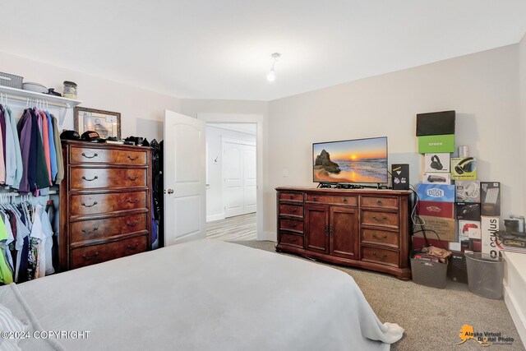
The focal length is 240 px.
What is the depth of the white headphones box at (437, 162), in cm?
268.0
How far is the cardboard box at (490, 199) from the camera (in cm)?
245.1
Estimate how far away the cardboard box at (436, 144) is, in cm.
266.0
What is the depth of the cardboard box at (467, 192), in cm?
254.9
